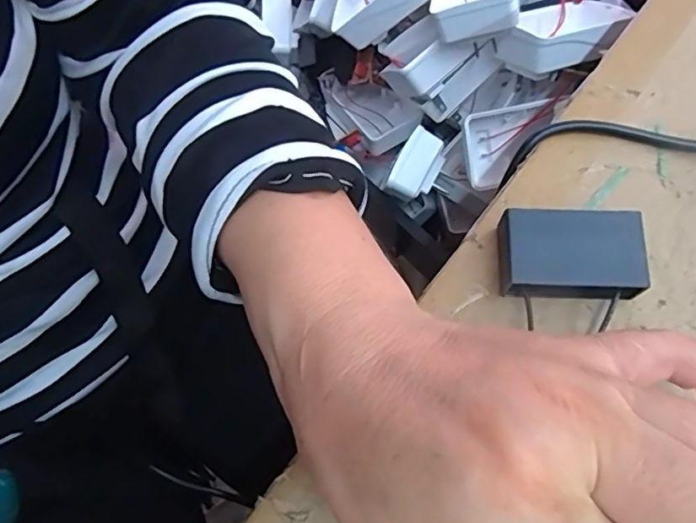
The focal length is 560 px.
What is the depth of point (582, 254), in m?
0.194
